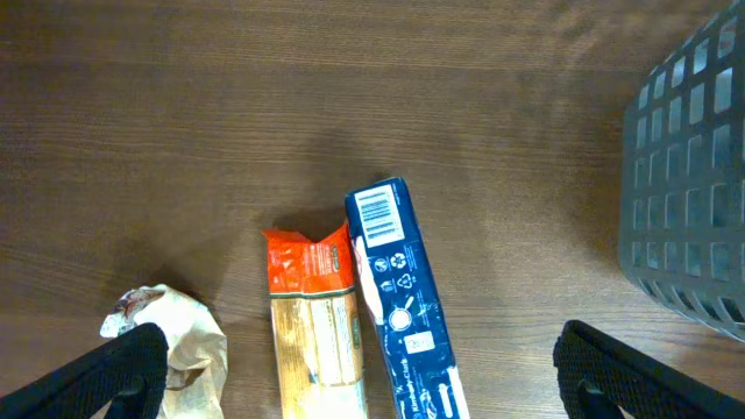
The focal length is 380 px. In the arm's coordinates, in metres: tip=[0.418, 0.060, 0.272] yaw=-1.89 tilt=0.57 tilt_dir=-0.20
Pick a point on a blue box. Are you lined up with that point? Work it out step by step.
Blue box: pixel (397, 281)
Where the gripper would land: (390, 280)
Error right in the image ≈ 0.006 m
Error up in the image ≈ 0.000 m
Image right, in the arm's axes = (cos(yaw), sin(yaw)) = (cos(-1.89), sin(-1.89)) = (-0.314, -0.949)
Image up, in the arm's axes = (-sin(yaw), cos(yaw)) = (0.949, -0.314)
Move = error right × image right + error up × image up = 0.006 × (-0.314, -0.949) + 0.000 × (0.949, -0.314) = (-0.002, -0.006) m
New position = tip + move = (0.418, 0.060) + (-0.002, -0.006) = (0.416, 0.054) m
Distance to move = √((-0.002)² + (-0.006)²) = 0.006 m
Lined up (within 0.02 m)? 0.006 < 0.02, so yes
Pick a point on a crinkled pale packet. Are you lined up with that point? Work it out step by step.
Crinkled pale packet: pixel (154, 304)
Where the gripper would land: (390, 280)
Error right in the image ≈ -0.204 m
Error up in the image ≈ -0.025 m
Image right, in the arm's axes = (cos(yaw), sin(yaw)) = (cos(-1.89), sin(-1.89)) = (-0.314, -0.949)
Image up, in the arm's axes = (-sin(yaw), cos(yaw)) = (0.949, -0.314)
Move = error right × image right + error up × image up = -0.204 × (-0.314, -0.949) + (-0.025) × (0.949, -0.314) = (0.040, 0.201) m
New position = tip + move = (0.418, 0.060) + (0.040, 0.201) = (0.458, 0.261) m
Distance to move = √(0.040² + 0.201²) = 0.205 m
Lined up (within 0.02 m)? 0.205 ≥ 0.02, so no
